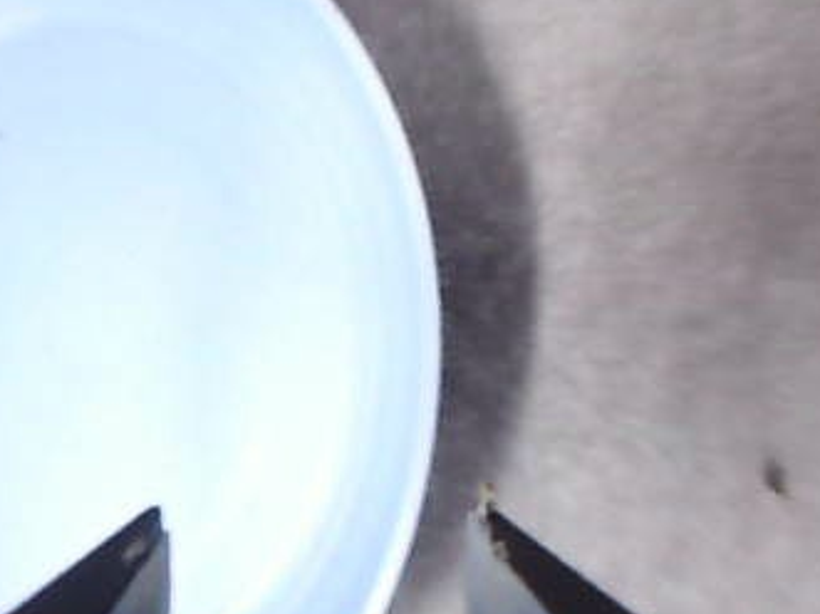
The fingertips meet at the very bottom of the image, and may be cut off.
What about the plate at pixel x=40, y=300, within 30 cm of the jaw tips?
Yes
